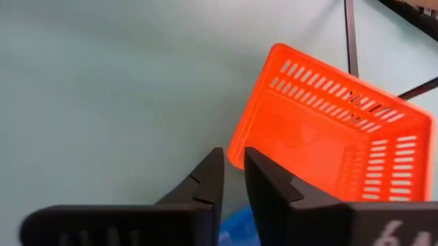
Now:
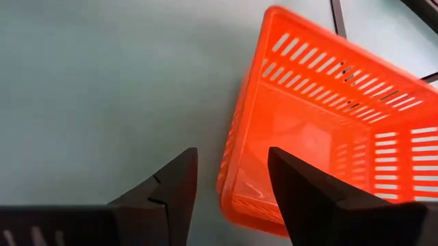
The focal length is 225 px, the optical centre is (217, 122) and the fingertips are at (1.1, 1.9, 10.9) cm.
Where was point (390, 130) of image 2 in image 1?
[383, 138]
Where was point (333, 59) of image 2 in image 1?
[324, 78]
